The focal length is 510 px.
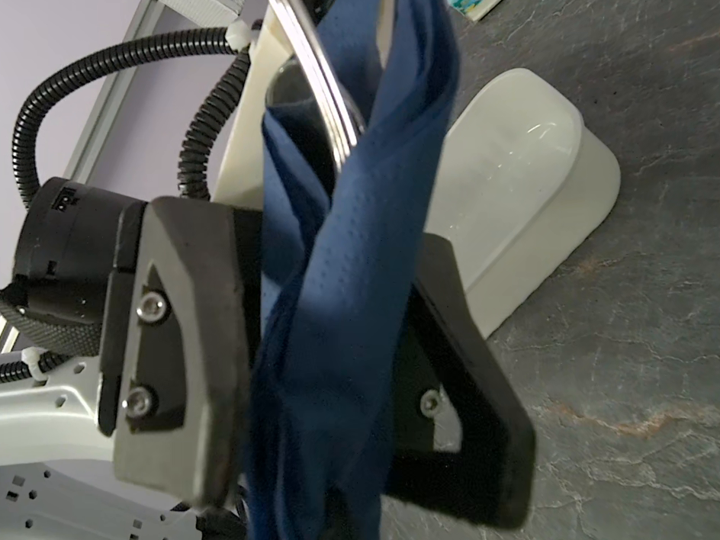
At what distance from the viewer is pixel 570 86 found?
487mm

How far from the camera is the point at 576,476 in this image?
1.181ft

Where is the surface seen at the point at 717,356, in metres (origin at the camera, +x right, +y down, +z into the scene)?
(0.195, 0.043, 0.317)

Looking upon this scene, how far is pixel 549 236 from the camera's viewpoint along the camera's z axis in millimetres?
396

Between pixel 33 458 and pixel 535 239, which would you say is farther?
pixel 535 239

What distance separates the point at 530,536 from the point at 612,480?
0.068m

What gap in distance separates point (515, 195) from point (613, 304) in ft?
0.484

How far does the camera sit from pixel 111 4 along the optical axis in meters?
0.627

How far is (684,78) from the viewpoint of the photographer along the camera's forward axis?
1.288 ft

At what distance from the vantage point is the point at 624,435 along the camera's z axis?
0.345 metres

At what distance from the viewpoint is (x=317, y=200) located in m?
0.100

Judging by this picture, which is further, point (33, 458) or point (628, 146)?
point (628, 146)

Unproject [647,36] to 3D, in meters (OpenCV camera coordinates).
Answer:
(0.230, -0.179, 0.433)

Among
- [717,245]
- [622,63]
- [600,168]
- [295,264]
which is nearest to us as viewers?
[295,264]

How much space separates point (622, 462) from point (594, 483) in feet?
0.072

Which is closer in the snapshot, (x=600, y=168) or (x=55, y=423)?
(x=55, y=423)

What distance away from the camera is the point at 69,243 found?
19.2 centimetres

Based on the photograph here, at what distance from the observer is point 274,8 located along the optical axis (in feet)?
0.339

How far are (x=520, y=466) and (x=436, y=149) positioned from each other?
4.7 cm

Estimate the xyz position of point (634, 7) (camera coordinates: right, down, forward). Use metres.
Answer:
(0.233, -0.214, 0.457)

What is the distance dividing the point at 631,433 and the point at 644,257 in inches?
4.27

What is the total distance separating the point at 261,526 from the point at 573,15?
1.847ft

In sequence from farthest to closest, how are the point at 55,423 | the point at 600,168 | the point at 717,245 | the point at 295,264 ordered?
the point at 600,168 > the point at 717,245 > the point at 55,423 > the point at 295,264
